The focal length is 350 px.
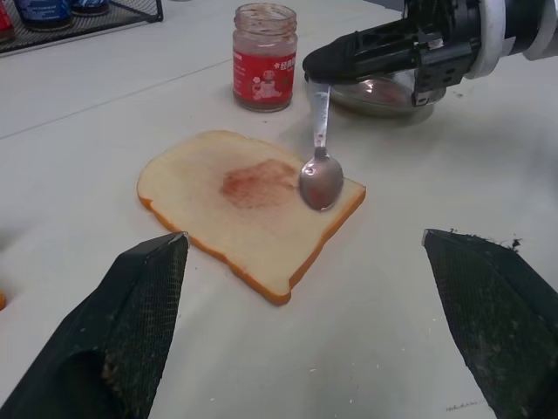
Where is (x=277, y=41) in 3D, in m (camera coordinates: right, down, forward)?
(-0.001, -0.141, 0.280)

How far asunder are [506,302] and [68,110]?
34.6 cm

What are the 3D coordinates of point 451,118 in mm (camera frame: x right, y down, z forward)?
(174, -97, 346)

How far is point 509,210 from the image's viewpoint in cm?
25.0

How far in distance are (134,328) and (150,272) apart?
0.040 feet

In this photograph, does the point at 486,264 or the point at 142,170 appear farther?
the point at 142,170

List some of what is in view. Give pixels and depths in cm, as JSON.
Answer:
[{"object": "spoon", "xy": [319, 156], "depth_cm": 24.0}]

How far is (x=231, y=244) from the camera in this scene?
196 mm

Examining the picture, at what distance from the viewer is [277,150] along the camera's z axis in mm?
264

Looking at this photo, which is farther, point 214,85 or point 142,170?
point 214,85

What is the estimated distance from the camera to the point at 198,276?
0.190m

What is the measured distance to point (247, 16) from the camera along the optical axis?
27.8 cm

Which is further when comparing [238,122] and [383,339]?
[238,122]

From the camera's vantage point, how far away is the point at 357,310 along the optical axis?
0.183m

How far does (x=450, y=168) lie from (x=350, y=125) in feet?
0.313

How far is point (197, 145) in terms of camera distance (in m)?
0.261

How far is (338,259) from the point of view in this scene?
207 millimetres

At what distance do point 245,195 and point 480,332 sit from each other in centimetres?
17.0
